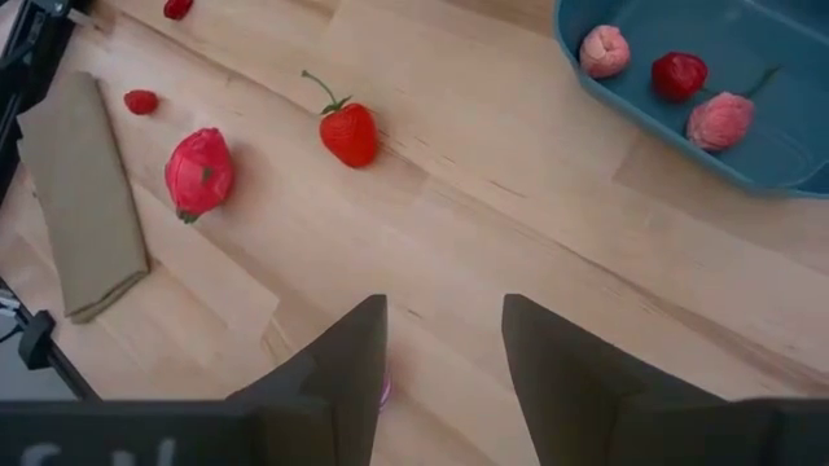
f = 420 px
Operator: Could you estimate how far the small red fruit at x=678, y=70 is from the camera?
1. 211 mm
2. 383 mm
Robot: 1.
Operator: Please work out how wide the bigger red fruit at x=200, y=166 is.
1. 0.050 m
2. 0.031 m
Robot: 1.
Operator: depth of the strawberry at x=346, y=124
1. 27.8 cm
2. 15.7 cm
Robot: 1.
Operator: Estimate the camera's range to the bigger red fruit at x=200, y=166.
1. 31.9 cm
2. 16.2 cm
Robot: 1.
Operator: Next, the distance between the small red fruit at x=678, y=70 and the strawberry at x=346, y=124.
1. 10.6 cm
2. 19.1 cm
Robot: 2.
